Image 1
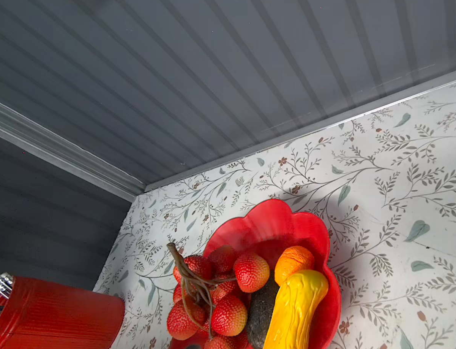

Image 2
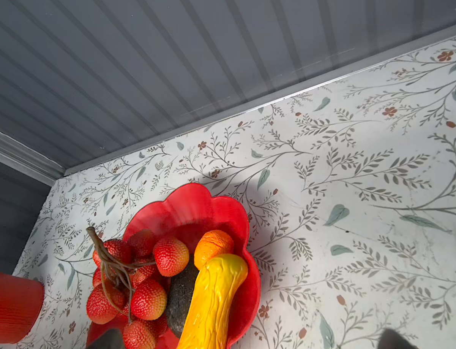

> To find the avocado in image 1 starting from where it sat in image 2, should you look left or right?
Right.
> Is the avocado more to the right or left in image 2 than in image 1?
Left.
